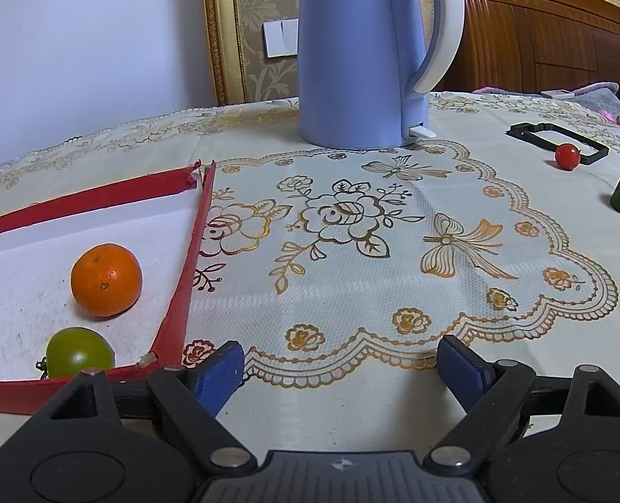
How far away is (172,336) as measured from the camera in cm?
14.2

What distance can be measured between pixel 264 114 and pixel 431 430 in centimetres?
50.2

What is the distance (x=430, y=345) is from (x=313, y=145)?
28.9 cm

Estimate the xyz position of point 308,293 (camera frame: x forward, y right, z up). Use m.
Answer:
(0.204, -0.001, -0.023)

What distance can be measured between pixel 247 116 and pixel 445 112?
0.287m

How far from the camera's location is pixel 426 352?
16.1 cm

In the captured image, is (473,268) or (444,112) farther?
(444,112)

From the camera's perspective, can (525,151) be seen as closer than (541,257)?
No

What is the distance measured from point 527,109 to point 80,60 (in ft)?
3.338

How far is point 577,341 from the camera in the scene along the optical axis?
15.0 cm

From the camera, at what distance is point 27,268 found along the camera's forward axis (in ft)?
0.821

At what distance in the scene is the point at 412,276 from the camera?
20.6 centimetres

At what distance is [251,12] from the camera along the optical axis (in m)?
0.739

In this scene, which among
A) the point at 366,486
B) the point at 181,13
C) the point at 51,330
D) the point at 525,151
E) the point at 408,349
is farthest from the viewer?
the point at 181,13

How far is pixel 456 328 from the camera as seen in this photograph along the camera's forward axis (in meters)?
0.171

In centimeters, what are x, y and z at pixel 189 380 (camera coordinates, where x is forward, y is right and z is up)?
(10.0, -3.5, -3.7)

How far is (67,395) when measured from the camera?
7.3 cm

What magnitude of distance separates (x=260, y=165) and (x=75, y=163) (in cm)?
31.9

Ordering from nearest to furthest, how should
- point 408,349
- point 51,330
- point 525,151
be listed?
point 408,349 → point 51,330 → point 525,151

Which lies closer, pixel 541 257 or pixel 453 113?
pixel 541 257

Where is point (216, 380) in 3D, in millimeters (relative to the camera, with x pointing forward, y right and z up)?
(112, -30, -40)

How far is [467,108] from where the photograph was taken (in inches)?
19.68

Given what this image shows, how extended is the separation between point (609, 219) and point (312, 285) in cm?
24.7
